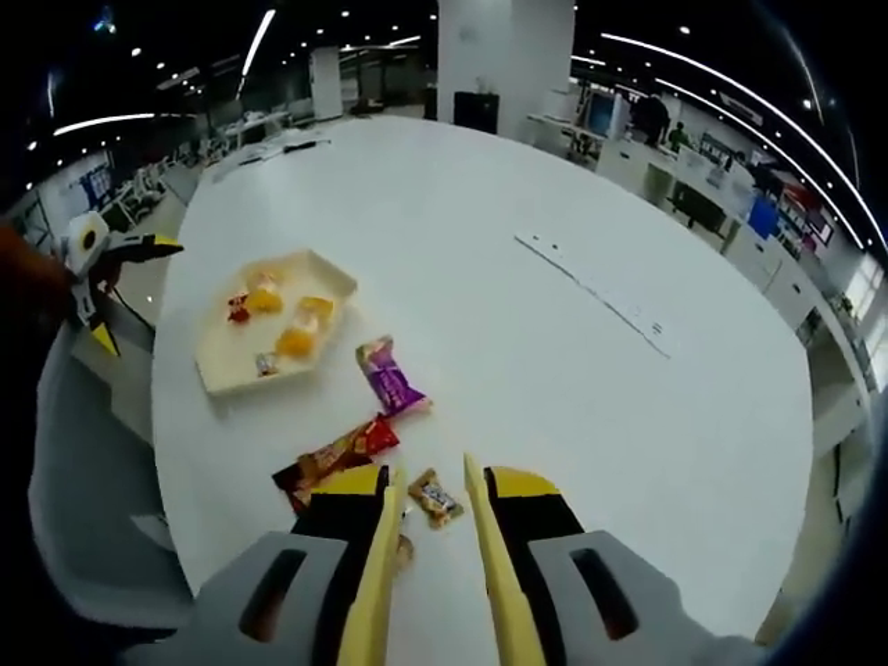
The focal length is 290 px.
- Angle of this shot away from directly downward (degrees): 40 degrees
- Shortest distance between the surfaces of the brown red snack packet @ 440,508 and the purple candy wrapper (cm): 5.3cm
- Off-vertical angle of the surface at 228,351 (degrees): 89 degrees
